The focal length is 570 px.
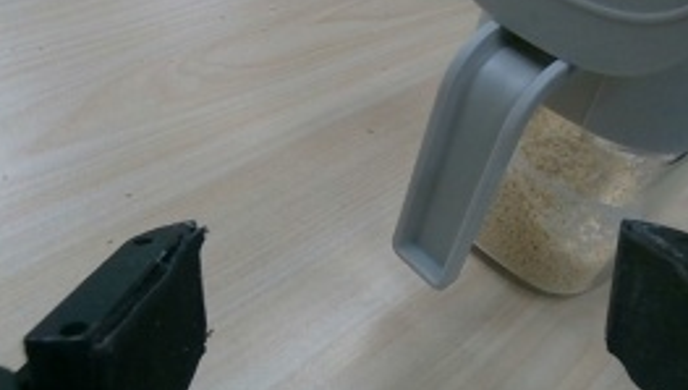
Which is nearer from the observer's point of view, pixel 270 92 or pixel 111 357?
pixel 111 357

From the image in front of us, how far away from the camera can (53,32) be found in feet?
0.902

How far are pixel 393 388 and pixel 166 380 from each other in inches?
3.80

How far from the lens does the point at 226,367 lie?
166 millimetres

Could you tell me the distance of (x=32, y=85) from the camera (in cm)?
24.7

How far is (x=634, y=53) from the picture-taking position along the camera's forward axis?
113mm

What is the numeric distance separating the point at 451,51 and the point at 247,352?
19.9cm

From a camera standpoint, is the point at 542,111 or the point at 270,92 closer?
the point at 542,111

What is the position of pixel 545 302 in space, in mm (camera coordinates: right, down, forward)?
(69, 37, 192)

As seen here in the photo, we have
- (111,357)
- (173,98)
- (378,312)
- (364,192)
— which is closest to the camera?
(111,357)

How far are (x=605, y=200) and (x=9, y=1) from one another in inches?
11.53

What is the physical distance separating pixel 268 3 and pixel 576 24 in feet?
0.749

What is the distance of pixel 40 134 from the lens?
8.92 inches

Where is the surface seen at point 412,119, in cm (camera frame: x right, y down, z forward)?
(3.1, -3.4, 25.6)

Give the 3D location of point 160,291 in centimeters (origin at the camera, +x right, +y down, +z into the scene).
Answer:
(-2.6, 1.4, 8.1)

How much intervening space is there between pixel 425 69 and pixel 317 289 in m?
0.144

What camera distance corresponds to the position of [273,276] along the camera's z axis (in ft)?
0.624

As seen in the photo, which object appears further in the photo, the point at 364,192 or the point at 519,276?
the point at 364,192

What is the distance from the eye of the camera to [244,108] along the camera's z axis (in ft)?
0.820

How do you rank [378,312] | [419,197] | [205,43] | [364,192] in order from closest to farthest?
[419,197] < [378,312] < [364,192] < [205,43]

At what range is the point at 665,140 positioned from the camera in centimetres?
14.0

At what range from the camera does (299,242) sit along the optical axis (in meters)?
0.201

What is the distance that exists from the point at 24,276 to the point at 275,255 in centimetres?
7.9
